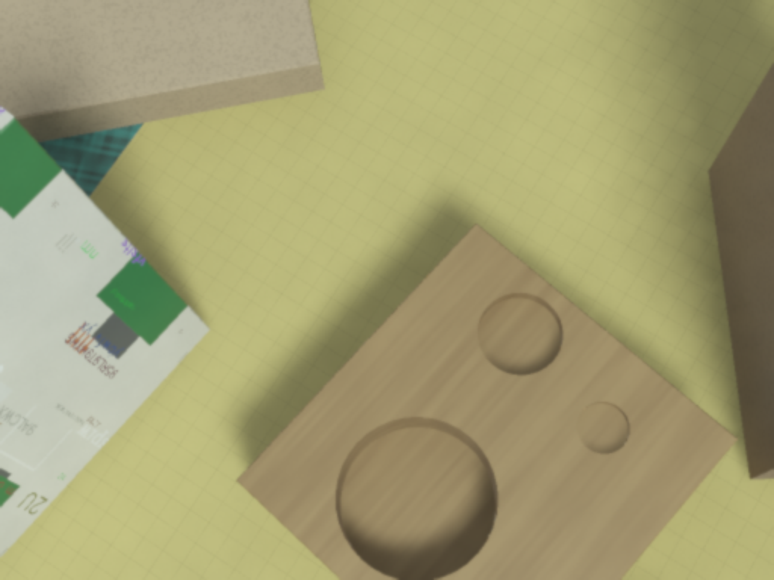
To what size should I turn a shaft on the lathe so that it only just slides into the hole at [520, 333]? 2.8 centimeters.
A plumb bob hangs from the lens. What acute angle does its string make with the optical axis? 17 degrees.
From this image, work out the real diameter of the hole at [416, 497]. 5.1 centimeters.
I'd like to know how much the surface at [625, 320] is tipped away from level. 0 degrees.
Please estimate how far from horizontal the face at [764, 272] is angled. 90 degrees.
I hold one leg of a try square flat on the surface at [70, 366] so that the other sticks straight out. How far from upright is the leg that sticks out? 76 degrees.
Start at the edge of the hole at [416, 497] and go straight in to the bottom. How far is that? 2.0 centimeters.
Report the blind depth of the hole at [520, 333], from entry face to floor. 0.7 centimeters.
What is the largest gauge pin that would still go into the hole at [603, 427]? 1.7 centimeters.
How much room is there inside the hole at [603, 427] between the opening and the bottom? 0.3 centimeters.
